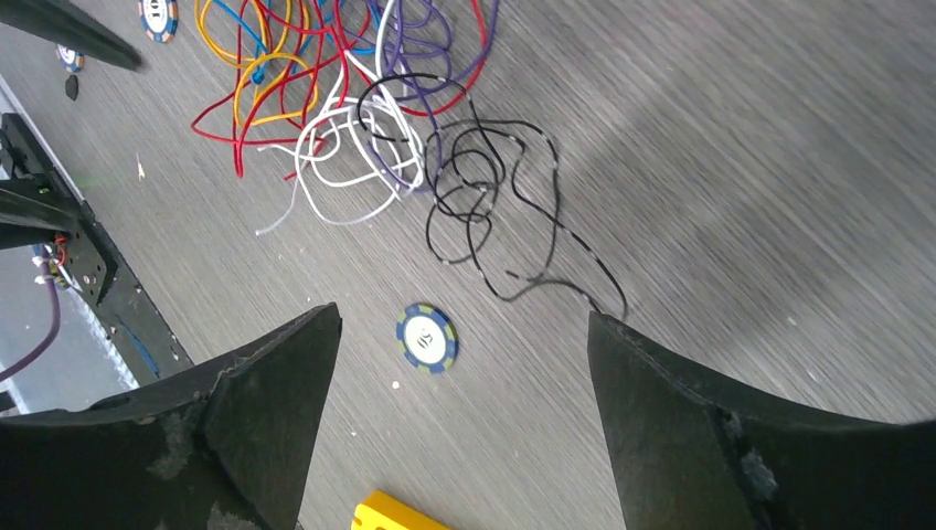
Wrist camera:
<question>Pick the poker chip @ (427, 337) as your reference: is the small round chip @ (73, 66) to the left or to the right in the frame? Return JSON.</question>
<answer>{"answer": "left"}</answer>
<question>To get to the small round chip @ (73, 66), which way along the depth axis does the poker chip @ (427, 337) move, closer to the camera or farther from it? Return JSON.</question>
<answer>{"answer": "farther"}</answer>
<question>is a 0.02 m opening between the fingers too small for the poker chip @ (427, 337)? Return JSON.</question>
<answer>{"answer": true}</answer>
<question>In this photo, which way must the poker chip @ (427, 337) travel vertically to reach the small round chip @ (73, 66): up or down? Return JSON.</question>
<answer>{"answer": "up"}</answer>
